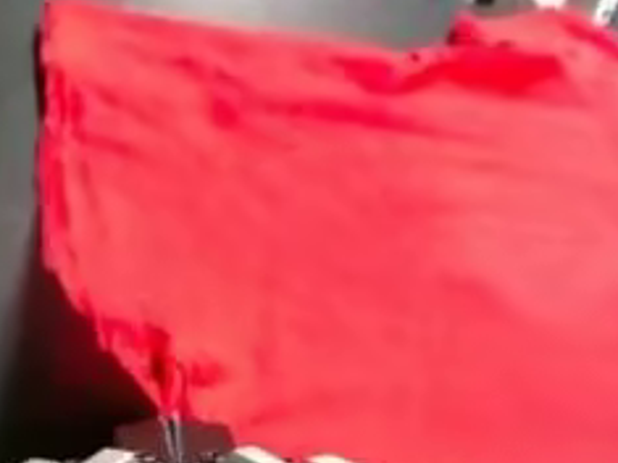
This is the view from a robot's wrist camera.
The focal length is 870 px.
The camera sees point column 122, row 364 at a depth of thirty centimetres.
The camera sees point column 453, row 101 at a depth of fifty-eight centimetres.
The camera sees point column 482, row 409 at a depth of thirty-three centimetres.
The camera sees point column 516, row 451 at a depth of thirty-two centimetres.
